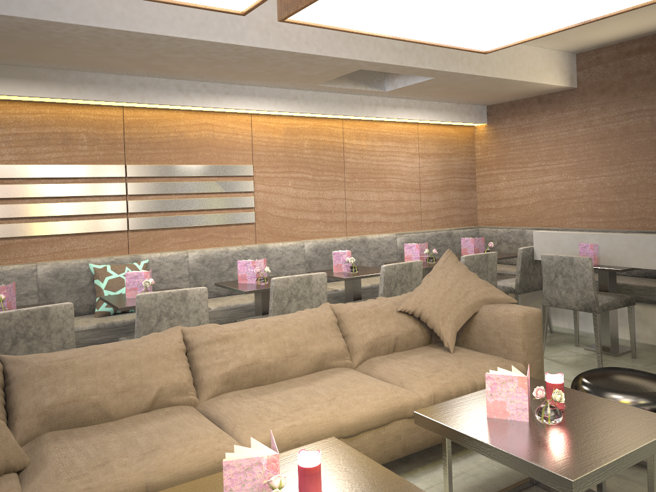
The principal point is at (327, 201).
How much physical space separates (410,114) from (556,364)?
9.01 ft

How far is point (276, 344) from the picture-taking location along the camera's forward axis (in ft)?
8.44

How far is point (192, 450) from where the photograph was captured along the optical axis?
6.24ft

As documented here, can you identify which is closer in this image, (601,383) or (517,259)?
(601,383)

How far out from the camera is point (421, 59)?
14.0 ft

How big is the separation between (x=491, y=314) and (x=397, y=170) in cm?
302

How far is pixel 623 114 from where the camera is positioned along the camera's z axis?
500 cm

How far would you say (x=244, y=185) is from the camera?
4852mm

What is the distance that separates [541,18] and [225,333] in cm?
187

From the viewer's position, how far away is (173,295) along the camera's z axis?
301 centimetres

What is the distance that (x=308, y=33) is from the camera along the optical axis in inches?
147

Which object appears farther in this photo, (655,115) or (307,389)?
(655,115)

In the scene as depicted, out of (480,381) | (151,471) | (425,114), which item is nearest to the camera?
(151,471)

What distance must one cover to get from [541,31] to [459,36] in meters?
0.35

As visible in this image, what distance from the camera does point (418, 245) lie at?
4724 mm

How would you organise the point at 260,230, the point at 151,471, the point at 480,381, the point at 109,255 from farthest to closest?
1. the point at 260,230
2. the point at 109,255
3. the point at 480,381
4. the point at 151,471

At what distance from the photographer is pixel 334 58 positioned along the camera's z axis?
389cm

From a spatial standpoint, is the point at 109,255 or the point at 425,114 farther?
the point at 425,114

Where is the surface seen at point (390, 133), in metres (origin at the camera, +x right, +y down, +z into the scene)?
(0.64, -0.69, 5.76)

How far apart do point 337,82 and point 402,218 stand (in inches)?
65.5

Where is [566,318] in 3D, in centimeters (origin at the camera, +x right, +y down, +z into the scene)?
(210, 103, 499)

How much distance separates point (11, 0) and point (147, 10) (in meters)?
0.67

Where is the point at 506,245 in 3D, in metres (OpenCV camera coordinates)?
(1.86, 0.45, 5.90)
